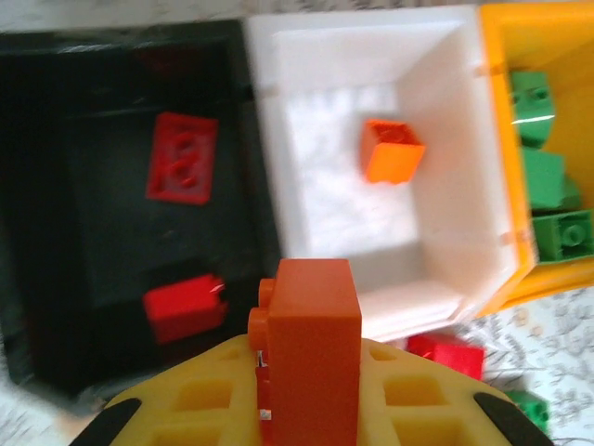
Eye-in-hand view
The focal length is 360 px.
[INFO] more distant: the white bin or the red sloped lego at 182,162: the white bin
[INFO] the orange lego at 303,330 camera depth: 0.068 m
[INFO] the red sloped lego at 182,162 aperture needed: 0.035 m
